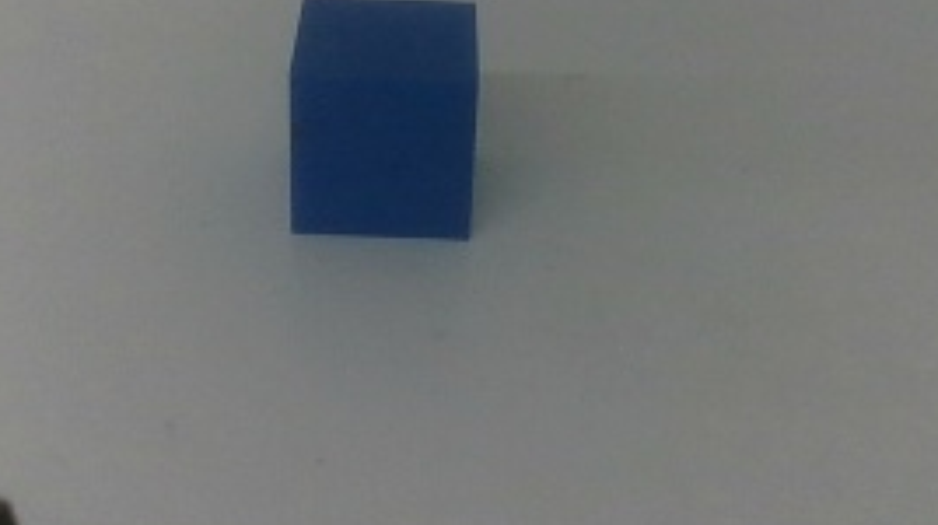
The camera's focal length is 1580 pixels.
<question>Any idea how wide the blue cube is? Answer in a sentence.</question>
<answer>My estimate is 48 mm.</answer>
